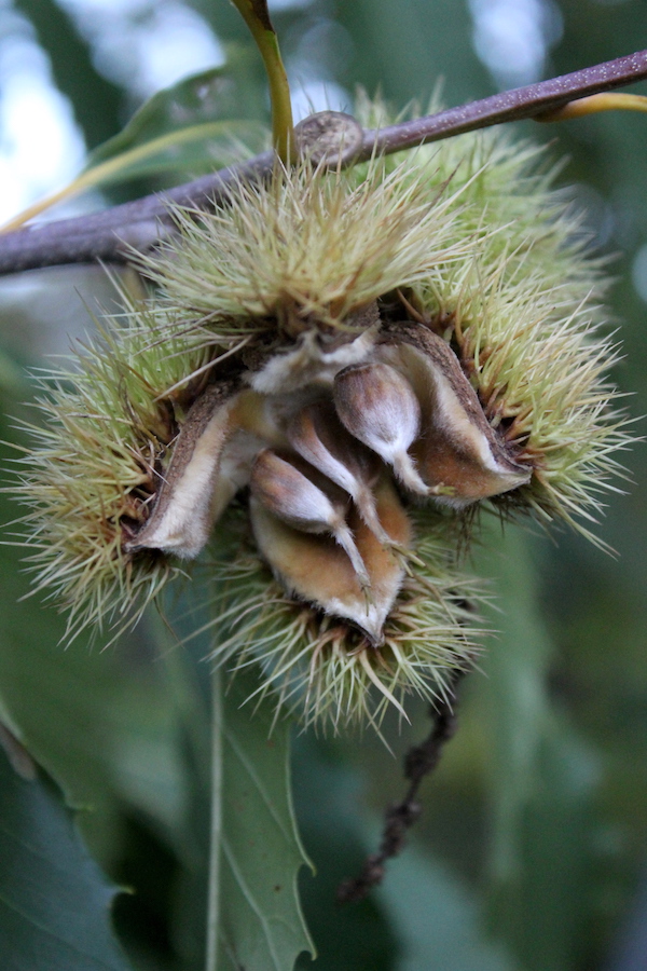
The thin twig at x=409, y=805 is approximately 0.3 cm in width.
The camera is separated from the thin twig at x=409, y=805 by 20.0 cm.
